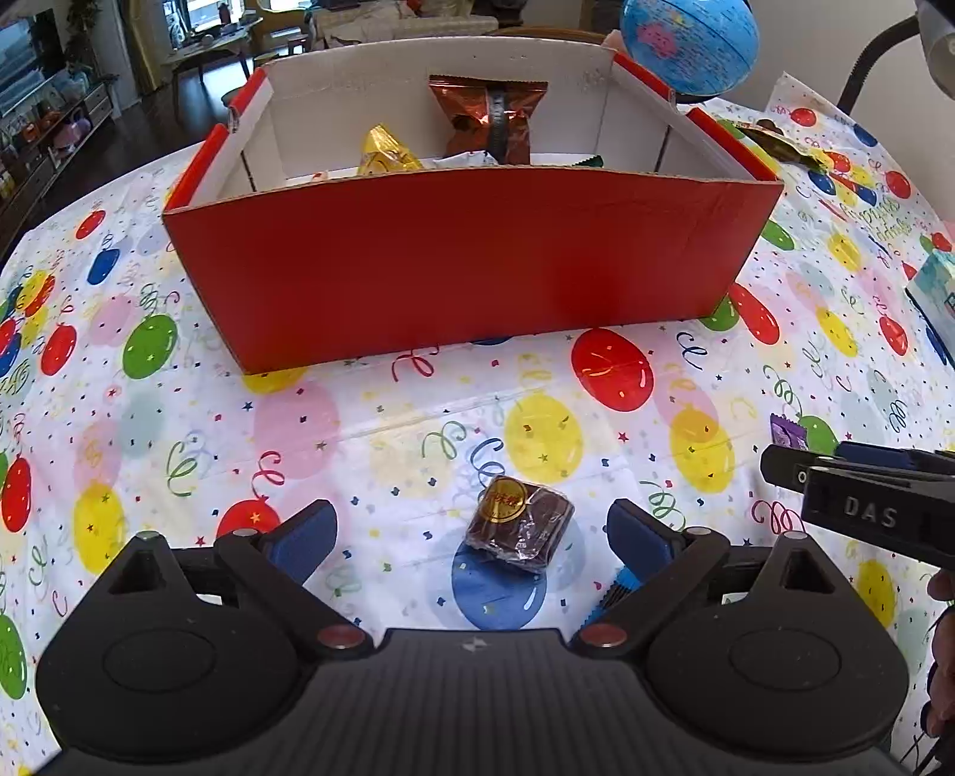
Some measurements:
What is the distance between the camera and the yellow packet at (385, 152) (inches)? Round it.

Around 11 in.

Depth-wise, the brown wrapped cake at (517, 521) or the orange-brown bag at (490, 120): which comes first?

It's the brown wrapped cake.

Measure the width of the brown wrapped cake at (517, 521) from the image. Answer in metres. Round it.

0.03 m, roughly.

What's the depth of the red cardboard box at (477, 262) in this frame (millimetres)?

About 182 mm from the camera.

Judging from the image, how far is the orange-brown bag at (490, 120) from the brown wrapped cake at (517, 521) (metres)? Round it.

They're about 0.26 m apart.

